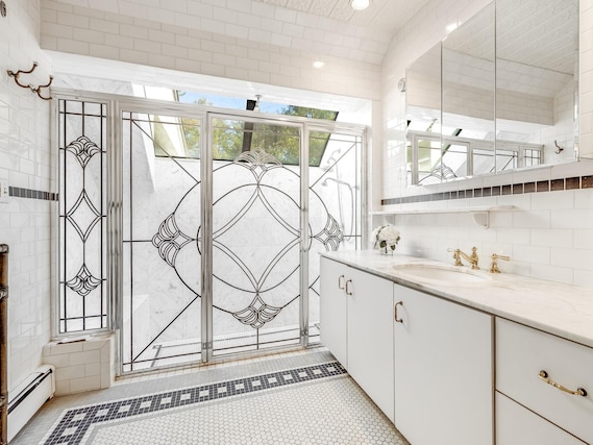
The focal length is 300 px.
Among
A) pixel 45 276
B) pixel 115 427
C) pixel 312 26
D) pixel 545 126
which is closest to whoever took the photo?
pixel 545 126

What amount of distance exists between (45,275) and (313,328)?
1998 millimetres

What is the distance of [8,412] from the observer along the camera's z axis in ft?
5.07

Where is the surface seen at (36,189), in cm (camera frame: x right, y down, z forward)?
(-160, -21, 191)

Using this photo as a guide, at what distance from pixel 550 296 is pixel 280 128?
2104 millimetres

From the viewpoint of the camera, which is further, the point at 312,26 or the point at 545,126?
the point at 312,26

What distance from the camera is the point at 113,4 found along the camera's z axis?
6.73 feet

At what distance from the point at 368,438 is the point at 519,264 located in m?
1.19

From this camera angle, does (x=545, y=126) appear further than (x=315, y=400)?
No

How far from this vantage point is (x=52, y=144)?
6.78 feet

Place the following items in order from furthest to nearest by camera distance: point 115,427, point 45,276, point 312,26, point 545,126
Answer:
1. point 312,26
2. point 45,276
3. point 115,427
4. point 545,126

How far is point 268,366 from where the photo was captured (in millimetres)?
2314

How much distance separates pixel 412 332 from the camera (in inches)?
53.1

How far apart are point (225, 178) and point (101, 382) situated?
1.64 metres

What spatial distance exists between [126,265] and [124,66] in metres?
1.41

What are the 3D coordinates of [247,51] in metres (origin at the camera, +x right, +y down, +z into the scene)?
(-0.38, -1.33, 2.36)

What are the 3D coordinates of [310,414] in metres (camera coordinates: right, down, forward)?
(0.08, 1.11, 1.75)

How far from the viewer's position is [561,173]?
1332mm

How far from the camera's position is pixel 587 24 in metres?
1.24

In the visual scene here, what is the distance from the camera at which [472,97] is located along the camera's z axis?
1771 mm

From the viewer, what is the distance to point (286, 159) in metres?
2.57

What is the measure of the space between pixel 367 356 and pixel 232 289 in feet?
3.95

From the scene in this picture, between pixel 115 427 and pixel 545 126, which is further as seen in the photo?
pixel 115 427
